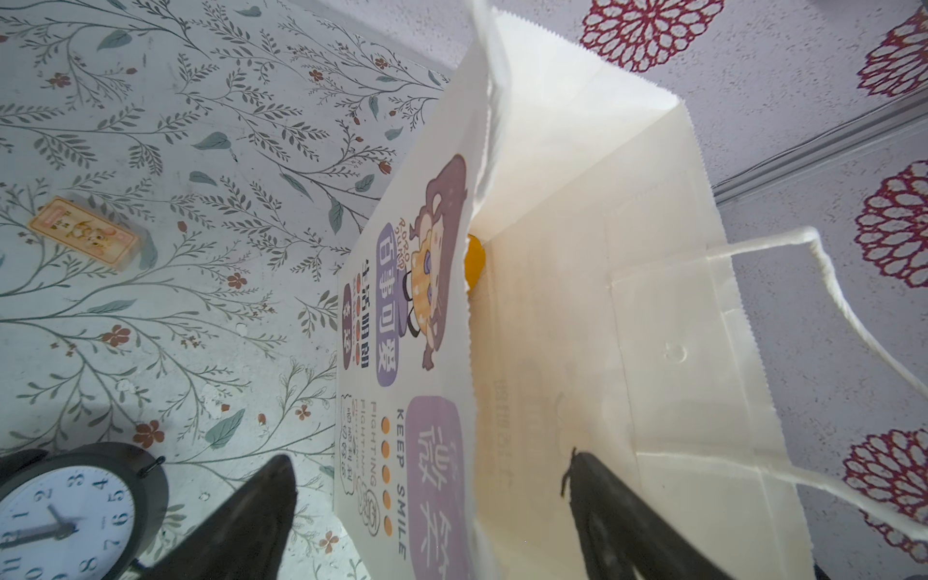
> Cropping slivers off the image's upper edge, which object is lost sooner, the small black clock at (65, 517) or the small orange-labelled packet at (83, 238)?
the small orange-labelled packet
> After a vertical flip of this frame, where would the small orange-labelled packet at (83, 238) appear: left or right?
left
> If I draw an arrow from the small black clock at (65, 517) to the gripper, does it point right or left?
right
